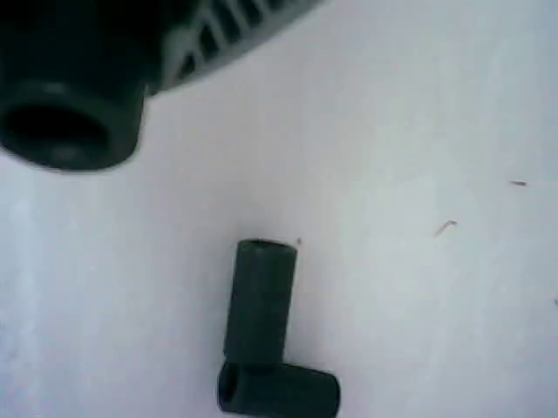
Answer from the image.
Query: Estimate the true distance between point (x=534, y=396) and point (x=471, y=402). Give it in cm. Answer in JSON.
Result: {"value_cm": 3.1}
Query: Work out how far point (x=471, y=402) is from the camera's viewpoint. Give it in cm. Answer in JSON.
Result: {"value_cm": 20.1}
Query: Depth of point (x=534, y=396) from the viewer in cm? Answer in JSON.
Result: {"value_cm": 19.7}
